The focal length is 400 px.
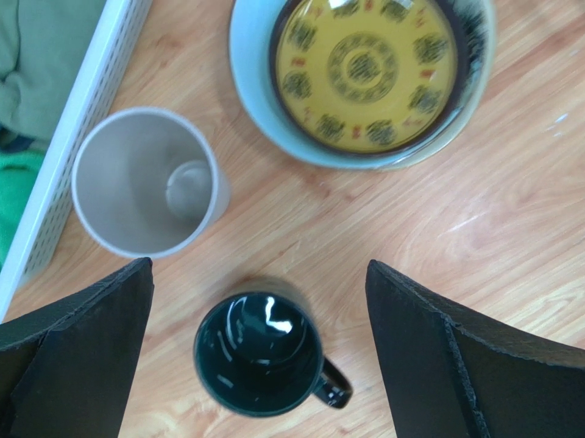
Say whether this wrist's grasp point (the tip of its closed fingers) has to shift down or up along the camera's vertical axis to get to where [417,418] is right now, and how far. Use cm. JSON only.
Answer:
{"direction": "down", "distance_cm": 3.1}

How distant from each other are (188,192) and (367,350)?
0.693 ft

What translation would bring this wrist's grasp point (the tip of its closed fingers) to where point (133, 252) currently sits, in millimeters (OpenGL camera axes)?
(-79, 1, -71)

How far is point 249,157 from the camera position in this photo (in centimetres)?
34.9

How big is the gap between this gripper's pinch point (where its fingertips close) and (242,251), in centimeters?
20.5

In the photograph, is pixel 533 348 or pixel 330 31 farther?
pixel 330 31

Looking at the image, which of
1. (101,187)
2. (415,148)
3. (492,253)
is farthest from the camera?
(492,253)

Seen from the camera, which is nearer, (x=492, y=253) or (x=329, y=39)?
(x=329, y=39)

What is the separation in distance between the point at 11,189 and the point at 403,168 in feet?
1.077

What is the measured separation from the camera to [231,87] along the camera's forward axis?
348mm

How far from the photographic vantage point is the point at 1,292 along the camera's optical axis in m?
0.245

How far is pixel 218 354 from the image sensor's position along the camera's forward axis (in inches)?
11.60

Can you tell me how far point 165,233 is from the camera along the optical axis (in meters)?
0.301

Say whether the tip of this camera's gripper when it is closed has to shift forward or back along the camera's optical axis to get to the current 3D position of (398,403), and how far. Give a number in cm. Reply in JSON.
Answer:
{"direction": "back", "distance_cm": 3.3}

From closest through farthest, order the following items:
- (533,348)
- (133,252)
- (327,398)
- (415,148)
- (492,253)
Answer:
(533,348), (133,252), (327,398), (415,148), (492,253)

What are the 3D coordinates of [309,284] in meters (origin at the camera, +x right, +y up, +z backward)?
(0.014, -0.058, -0.352)

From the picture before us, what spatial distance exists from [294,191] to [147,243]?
0.144 m

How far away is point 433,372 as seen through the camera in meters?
0.093

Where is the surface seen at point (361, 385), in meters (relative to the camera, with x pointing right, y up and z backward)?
(0.060, -0.147, -0.353)

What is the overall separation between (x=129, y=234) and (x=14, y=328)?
7.06 inches

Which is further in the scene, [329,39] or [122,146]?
[329,39]

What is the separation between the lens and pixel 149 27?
13.64 inches

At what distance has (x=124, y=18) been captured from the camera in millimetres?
264

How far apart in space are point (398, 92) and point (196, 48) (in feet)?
0.585

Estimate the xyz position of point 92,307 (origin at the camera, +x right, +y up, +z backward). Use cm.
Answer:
(-4.9, -2.2, -9.2)

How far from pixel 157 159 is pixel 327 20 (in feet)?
0.576

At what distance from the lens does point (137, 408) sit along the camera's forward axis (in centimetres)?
35.5
